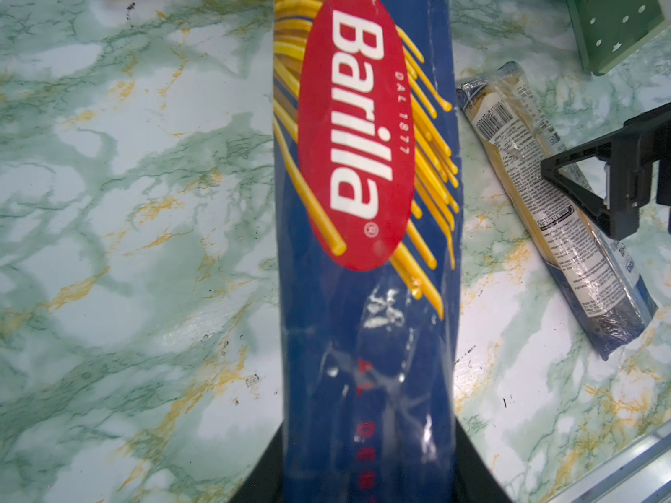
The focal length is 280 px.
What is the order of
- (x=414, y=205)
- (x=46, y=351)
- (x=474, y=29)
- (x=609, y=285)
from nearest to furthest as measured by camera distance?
1. (x=414, y=205)
2. (x=46, y=351)
3. (x=609, y=285)
4. (x=474, y=29)

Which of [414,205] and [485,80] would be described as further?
[485,80]

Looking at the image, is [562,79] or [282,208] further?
[562,79]

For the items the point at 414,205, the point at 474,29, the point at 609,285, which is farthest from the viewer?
the point at 474,29

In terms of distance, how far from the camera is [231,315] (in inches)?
8.42

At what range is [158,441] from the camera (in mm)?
197

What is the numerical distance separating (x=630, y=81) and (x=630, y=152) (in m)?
0.323

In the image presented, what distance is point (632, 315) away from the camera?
224mm

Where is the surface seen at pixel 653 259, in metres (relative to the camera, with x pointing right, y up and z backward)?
(0.352, -0.009, -0.276)

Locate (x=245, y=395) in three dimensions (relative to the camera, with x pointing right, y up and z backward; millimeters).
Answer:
(-61, -92, -207)

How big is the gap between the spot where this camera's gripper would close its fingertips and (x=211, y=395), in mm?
148

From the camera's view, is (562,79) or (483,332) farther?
(562,79)

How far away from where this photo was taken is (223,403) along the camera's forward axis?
0.671 feet

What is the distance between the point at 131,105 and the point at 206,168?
0.234 ft

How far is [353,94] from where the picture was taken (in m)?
0.074

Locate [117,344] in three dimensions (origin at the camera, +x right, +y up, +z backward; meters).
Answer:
(-0.140, -0.056, -0.202)

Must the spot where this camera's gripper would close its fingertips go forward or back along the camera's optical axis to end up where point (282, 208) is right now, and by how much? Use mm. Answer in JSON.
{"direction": "back", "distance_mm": 26}

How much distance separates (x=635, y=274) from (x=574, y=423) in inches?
5.33

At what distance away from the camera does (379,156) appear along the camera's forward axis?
0.236 feet

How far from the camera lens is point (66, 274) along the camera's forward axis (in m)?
0.205

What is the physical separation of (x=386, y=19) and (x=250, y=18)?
0.236 meters

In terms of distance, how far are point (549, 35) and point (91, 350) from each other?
52.6 cm

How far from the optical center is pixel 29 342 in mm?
197

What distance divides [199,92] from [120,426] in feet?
0.748

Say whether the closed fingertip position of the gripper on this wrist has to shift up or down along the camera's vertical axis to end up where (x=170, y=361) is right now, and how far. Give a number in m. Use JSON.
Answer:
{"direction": "down", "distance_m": 0.022}

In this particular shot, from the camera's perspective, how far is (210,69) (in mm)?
241

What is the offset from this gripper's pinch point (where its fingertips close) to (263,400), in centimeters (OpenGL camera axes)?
(-5.9, -5.1, -11.1)
